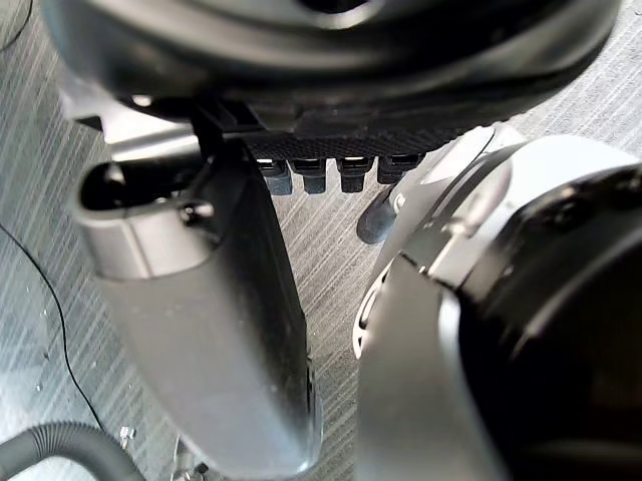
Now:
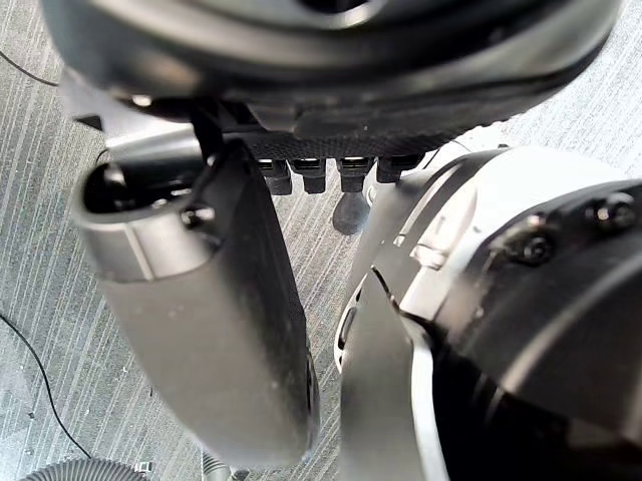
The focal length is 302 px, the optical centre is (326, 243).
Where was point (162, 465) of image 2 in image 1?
[150, 426]
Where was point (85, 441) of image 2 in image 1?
[88, 389]
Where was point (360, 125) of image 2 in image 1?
on the gripper
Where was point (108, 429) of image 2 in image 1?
[109, 383]
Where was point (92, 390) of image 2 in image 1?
[101, 346]
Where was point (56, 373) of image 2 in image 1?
[73, 324]
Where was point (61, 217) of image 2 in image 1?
hidden
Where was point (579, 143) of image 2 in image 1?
hidden
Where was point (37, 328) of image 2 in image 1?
[64, 280]
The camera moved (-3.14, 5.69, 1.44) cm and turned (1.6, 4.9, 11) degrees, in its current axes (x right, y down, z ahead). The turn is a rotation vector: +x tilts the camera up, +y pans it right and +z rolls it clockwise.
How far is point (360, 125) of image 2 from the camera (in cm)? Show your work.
Match in image 1: it moves with the camera, so can't triangulate
Depth by eye ≈ 5.9 cm
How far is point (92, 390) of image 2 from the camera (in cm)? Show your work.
Match in image 1: (101, 346)
Lens distortion: small
With the camera's turn undone = (101, 346) rotated by (-1.6, -4.9, -11) degrees = (82, 410)
Disparity in y = 410 − 390 = 20 px
Pixels from centre = 410 − 243 = 167 px
Depth = (focal length × move down − pixels from centre × move ahead) / disparity = (302 × 5.69 − 167 × 1.44) / 20 = (1718.38 − 240.48) / 20 = 1477.9 / 20 = 73.9 cm
